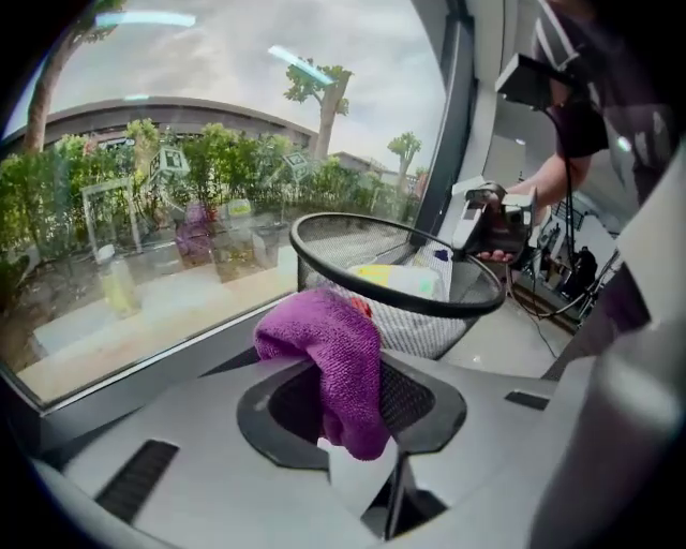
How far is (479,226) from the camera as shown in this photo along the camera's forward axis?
0.632 ft

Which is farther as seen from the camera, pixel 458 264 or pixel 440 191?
pixel 440 191

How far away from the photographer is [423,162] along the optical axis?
0.764 meters

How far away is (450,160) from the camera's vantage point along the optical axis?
75.5 cm

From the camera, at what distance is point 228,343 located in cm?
23.1

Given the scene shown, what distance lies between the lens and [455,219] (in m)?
1.503

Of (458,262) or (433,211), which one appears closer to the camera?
(458,262)

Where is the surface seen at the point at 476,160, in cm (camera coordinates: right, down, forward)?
(133.2, -116.0, 118.5)

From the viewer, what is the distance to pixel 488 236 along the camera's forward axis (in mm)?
207

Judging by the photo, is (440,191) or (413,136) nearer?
(413,136)

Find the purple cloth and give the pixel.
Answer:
(330, 360)

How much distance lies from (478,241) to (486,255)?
0.095 ft

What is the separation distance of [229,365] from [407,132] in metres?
1.002

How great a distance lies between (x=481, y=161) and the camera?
1160mm

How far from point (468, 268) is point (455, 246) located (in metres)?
0.037

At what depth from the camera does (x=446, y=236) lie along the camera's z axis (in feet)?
5.277

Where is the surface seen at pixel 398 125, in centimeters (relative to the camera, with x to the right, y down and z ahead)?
(22.2, -62.9, 53.0)

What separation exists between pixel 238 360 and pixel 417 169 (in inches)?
41.92
